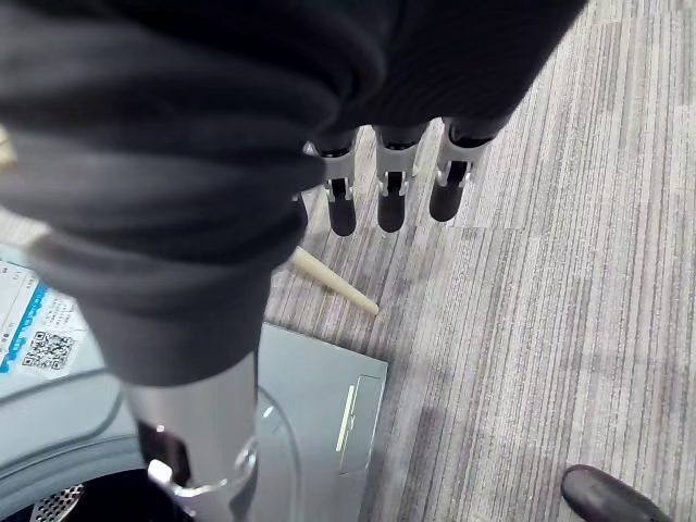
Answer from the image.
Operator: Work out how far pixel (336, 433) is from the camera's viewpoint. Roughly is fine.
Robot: 20 in from the camera.
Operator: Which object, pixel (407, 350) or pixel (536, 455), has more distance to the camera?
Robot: Pixel (407, 350).
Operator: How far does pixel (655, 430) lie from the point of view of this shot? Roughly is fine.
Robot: Close to 18 in.
